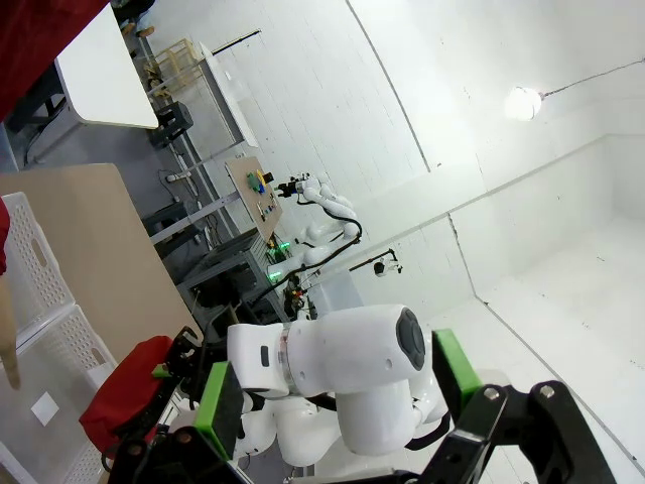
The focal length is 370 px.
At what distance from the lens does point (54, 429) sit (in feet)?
1.432

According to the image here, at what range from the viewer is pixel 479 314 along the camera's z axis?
4.120 m

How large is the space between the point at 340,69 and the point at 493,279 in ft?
10.551

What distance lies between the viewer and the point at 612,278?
317.3cm

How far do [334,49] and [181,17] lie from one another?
6.575ft

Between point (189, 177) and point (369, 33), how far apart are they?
8.756 ft

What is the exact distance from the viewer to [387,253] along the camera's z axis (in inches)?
164.33

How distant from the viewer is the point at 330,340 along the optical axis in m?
0.356

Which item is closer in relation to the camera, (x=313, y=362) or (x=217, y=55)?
(x=313, y=362)

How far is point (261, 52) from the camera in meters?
3.788

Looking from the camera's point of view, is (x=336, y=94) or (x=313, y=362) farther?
(x=336, y=94)

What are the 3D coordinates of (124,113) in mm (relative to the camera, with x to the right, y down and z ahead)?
(-705, -504, 1158)

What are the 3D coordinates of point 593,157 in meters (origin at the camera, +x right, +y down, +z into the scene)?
(3.651, -1.213, 3.717)

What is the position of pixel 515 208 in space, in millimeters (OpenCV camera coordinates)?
(2477, -518, 4050)

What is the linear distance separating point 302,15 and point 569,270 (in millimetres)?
4435

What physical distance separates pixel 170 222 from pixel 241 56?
230.2 cm

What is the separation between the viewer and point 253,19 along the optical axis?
3.679m

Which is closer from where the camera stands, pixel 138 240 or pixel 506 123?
pixel 138 240

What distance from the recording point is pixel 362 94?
383.9cm

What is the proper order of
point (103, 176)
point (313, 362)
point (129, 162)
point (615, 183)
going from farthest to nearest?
point (615, 183)
point (129, 162)
point (103, 176)
point (313, 362)

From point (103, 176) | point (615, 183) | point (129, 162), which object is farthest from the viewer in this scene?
point (615, 183)

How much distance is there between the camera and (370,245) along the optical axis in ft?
14.322

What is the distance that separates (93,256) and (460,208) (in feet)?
13.338
